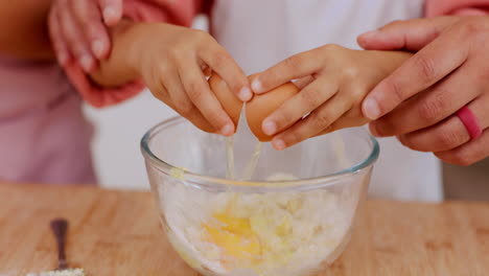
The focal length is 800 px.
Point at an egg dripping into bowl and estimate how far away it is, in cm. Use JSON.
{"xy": [252, 106], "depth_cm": 61.8}
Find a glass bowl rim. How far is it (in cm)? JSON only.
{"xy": [247, 185], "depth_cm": 59.5}
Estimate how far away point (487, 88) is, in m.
0.669
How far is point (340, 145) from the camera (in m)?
0.724
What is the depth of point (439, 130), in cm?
68.7
